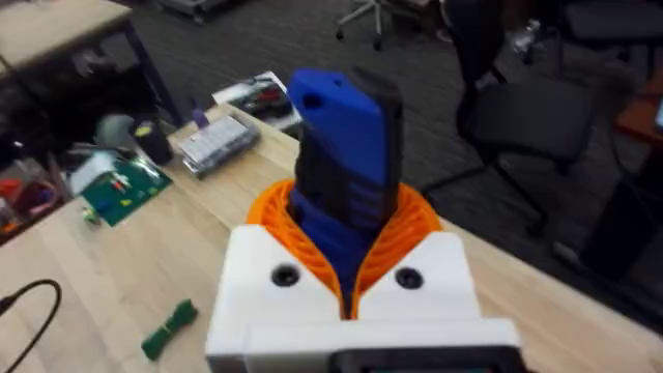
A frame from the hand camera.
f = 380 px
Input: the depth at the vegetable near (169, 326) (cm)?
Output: About 65.3 cm.
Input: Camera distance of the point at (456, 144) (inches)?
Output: About 89.1 in.
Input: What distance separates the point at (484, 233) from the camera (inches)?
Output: About 70.1 in.
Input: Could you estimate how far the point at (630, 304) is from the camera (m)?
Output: About 1.436 m.
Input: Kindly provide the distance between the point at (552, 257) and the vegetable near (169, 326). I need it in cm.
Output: About 158.0 cm.
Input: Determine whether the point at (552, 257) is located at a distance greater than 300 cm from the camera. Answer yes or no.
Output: No.
